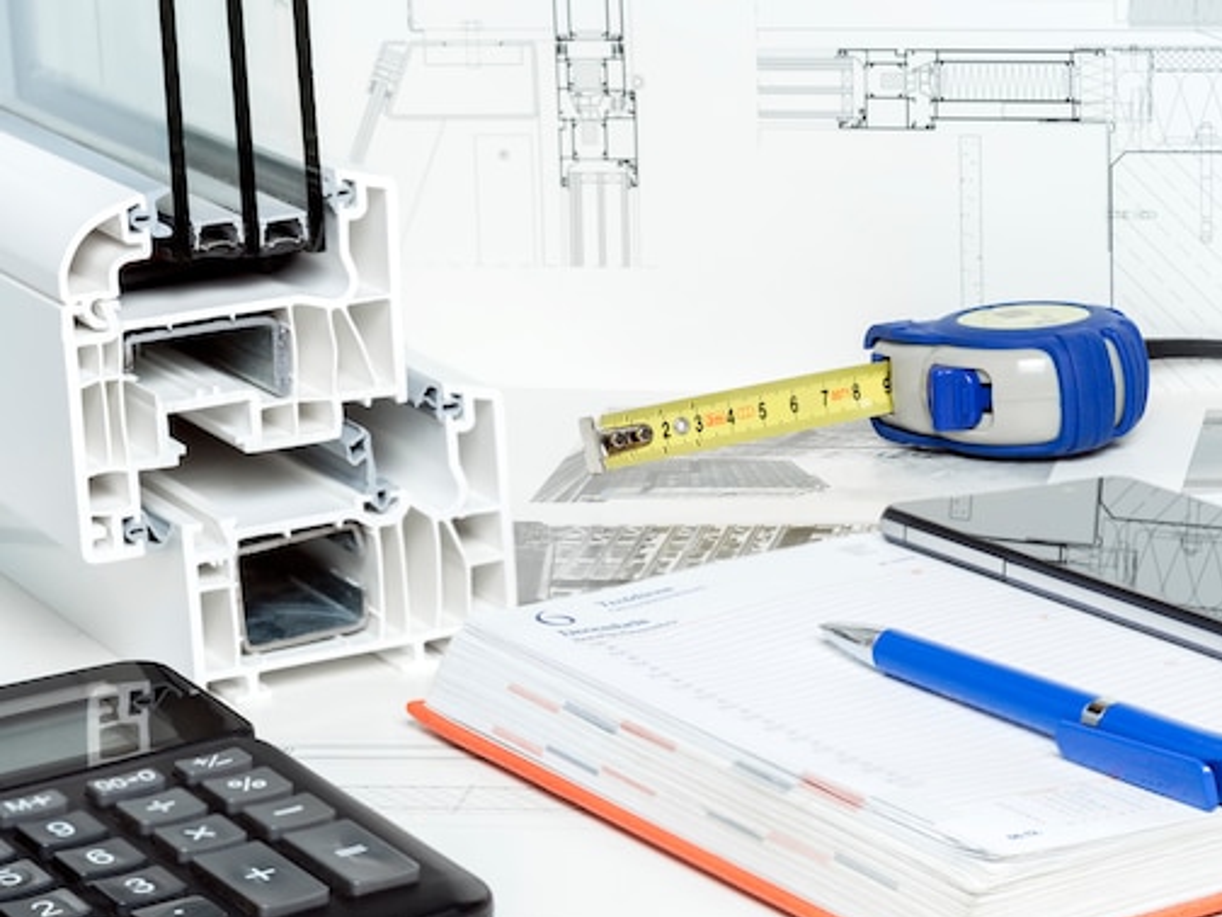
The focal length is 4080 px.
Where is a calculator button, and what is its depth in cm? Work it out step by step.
Pixel: (263, 881)
Edge pixels: (197, 857), (326, 903)
Apparent size = √((326 - 197)² + (903 - 857)²) = 137 px
Actual size ≈ 2.8 cm
Distance = focal length × actual size / apparent size = 4080 × 2.8 / 137 = 83.4 cm
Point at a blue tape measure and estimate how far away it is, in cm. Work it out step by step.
Pixel: (927, 391)
Edge pixels: (583, 435), (1145, 362)
Apparent size = √((1145 - 583)² + (435 - 362)²) = 567 px
Actual size ≈ 16.9 cm
Distance = focal length × actual size / apparent size = 4080 × 16.9 / 567 = 121.6 cm
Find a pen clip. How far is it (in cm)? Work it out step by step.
Pixel: (1140, 765)
Edge pixels: (1055, 733), (1215, 792)
Apparent size = √((1215 - 1055)² + (792 - 733)²) = 171 px
Actual size ≈ 3.6 cm
Distance = focal length × actual size / apparent size = 4080 × 3.6 / 171 = 85.9 cm
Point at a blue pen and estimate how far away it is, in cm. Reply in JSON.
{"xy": [1094, 726], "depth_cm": 86.7}
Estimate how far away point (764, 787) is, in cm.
86.7
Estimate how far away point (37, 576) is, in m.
1.086
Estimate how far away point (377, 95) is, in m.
1.374
